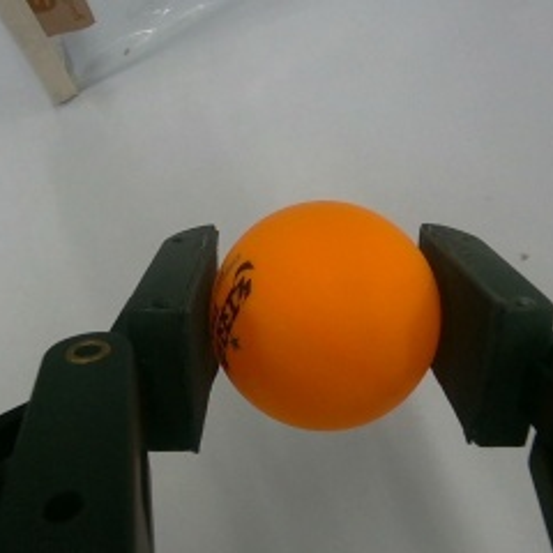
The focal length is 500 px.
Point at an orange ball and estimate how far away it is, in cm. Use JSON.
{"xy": [323, 332], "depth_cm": 8.2}
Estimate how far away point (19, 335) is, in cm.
17.9
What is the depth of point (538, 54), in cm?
17.3
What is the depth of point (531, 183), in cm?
16.4
